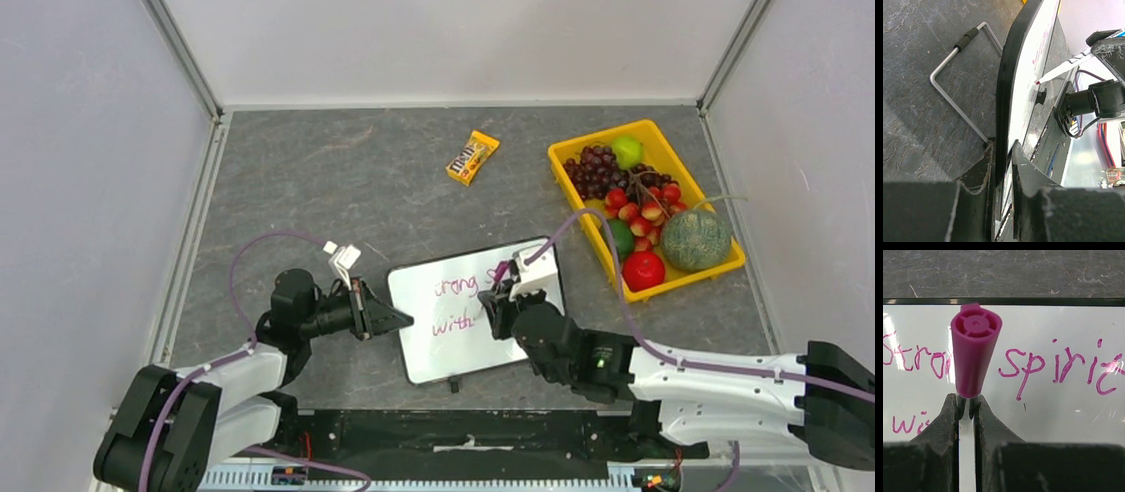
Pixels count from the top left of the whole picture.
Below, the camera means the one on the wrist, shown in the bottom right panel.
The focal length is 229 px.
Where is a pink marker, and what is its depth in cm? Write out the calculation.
Pixel: (973, 355)
Opposite edges: (952, 344), (991, 357)
Size in pixels = sqrt((991 - 952)^2 + (357 - 344)^2) = 41 px
Actual size: about 1.2 cm
Distance from the camera = focal length * actual size / size in pixels = 229 * 1.2 / 41 = 6.7 cm
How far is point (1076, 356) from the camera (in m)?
0.16
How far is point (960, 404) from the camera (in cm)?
12.2
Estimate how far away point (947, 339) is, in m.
0.19
